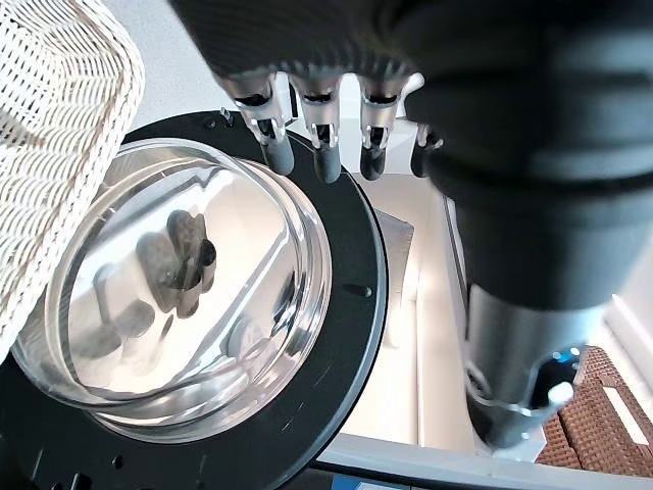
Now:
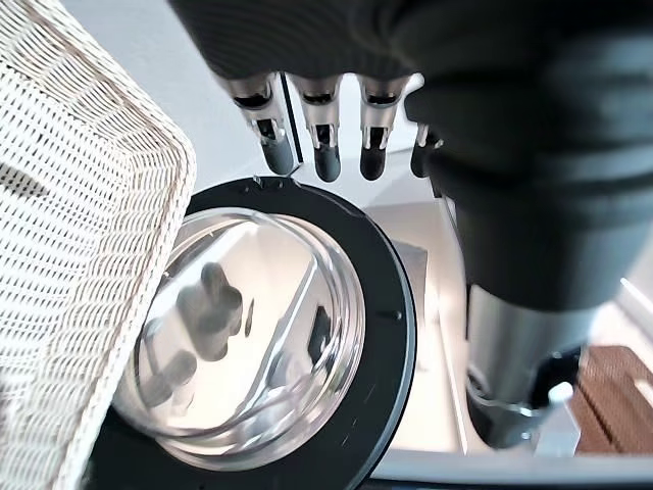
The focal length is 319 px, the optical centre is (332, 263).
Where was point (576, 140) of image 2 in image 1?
on the gripper
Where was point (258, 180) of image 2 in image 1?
[227, 114]
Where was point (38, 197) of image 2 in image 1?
out of view
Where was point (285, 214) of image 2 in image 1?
[255, 161]
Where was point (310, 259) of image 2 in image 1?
[275, 216]
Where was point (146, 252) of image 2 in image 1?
[68, 180]
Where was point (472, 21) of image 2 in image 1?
on the gripper
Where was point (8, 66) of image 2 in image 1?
out of view
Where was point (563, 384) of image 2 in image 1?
on the gripper
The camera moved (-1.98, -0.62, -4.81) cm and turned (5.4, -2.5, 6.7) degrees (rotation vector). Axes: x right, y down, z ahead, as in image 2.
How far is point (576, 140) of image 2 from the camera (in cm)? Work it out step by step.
Same point in image 1: it moves with the camera, so can't triangulate
Estimated depth ≈ 4.5 cm
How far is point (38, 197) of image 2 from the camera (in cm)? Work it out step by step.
Same point in image 1: out of view, so can't triangulate
Estimated depth ≈ 26.5 cm
